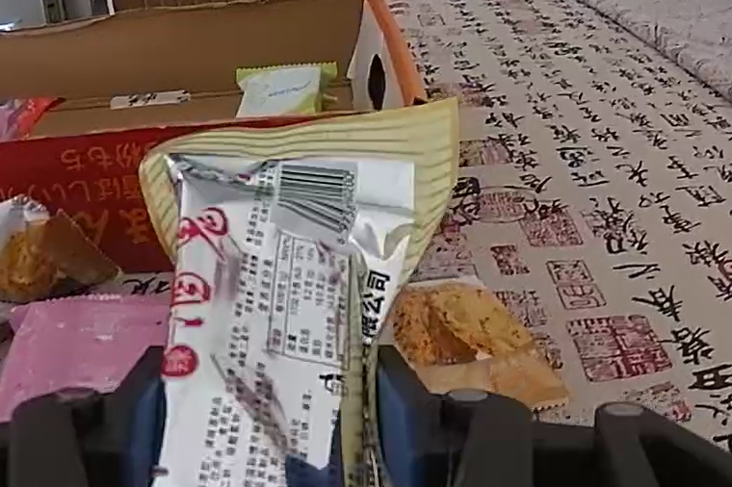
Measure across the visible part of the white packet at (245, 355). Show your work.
Physical size ≈ 3.7 cm
Endpoints: (165, 351), (365, 362)
Apparent size = √((365 - 165)² + (362 - 351)²) = 200 px
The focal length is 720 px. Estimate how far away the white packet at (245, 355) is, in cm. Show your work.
Depth = focal length × physical size / apparent size = 720 × 3.7 / 200 = 13.3 cm
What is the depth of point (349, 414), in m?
0.12
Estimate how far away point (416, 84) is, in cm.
28.7
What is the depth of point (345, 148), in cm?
17.3
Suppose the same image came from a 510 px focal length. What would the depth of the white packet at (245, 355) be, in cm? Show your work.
Depth = focal length × physical size / apparent size = 510 × 3.7 / 200 = 9.4 cm
